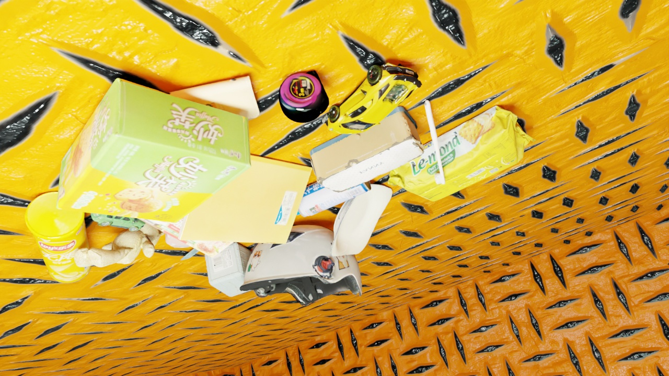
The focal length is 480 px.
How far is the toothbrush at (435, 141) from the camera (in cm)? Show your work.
Opposite edges: (428, 100), (440, 184)
Physical span across the view ≈ 13.8 cm
Span in pixels = √((440 − 428)² + (184 − 100)²) = 85 px
Distance = focal length × physical span ÷ span in pixels = 480 × 13.8 ÷ 85 = 77.9 cm
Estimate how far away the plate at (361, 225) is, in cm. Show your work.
Opposite edges: (375, 184), (337, 256)
Physical span across the view ≈ 16.7 cm
Span in pixels = √((375 − 337)² + (256 − 184)²) = 81 px
Distance = focal length × physical span ÷ span in pixels = 480 × 16.7 ÷ 81 = 99.0 cm
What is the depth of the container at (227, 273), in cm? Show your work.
Opposite edges: (232, 243), (232, 296)
Physical span across the view ≈ 12.0 cm
Span in pixels = 296 − 243 = 53 px
Distance = focal length × physical span ÷ span in pixels = 480 × 12.0 ÷ 53 = 108.7 cm
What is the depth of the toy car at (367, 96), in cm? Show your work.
Opposite edges: (335, 131), (406, 67)
Physical span across the view ≈ 13.1 cm
Span in pixels = √((406 − 335)² + (131 − 67)²) = 96 px
Distance = focal length × physical span ÷ span in pixels = 480 × 13.1 ÷ 96 = 65.5 cm
